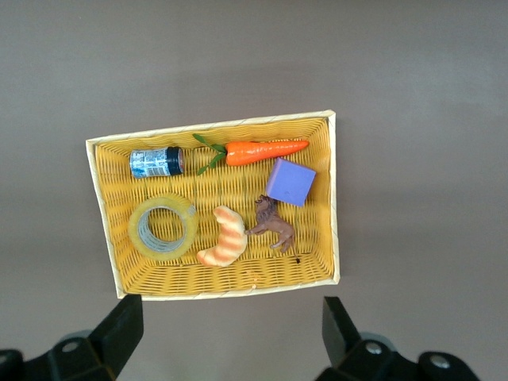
When passing the purple block near (290,182) over to the tape, does the object travel leftward in the photo?
(A) yes
(B) no
(A) yes
From the wrist camera's view, on which side of the gripper, left or right, could another object sit without sharing the tape's side?
(A) left
(B) right
(B) right
